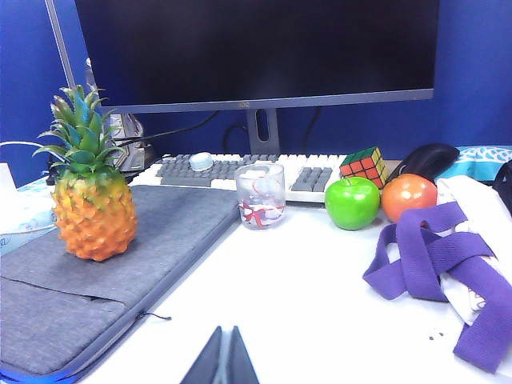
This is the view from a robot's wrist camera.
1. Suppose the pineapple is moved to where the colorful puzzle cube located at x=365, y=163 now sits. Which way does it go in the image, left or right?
Right.
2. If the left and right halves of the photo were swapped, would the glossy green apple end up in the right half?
No.
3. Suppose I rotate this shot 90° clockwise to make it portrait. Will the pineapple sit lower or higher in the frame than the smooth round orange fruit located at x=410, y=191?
Higher.
